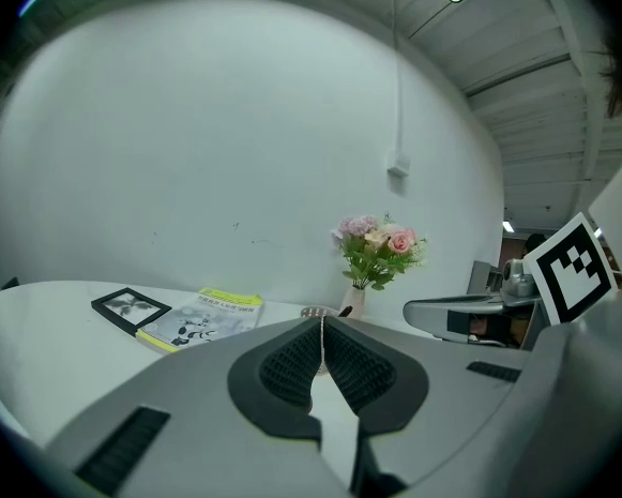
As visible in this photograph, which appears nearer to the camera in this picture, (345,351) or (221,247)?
(345,351)

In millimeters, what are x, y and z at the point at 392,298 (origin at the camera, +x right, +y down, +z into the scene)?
(366, 228, 669)

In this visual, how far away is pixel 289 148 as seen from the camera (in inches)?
18.39

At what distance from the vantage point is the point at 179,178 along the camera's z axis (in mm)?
387

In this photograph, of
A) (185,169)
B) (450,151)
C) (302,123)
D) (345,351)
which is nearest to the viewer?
(345,351)

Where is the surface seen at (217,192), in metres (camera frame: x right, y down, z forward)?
(-0.276, -0.164, 0.428)

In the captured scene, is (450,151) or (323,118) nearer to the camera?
(323,118)

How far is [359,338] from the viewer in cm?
7.8

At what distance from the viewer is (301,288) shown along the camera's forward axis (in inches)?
21.12

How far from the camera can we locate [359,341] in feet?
0.248

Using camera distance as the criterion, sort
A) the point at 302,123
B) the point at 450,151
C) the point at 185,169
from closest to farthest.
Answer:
the point at 185,169 → the point at 302,123 → the point at 450,151

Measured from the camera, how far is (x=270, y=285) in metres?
0.505

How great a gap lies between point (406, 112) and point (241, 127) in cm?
79.3

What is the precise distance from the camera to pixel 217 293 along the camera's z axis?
1.428 ft

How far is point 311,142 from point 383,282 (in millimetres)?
489

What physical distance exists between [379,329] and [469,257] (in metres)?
1.412

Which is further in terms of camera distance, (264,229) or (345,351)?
(264,229)

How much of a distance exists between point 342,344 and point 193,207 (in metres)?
0.519

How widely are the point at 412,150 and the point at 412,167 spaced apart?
94 mm

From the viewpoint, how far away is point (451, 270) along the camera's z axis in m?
0.821

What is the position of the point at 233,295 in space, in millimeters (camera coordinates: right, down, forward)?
(-229, 138, 454)

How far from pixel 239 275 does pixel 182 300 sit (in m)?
0.173

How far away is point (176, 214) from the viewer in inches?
15.75
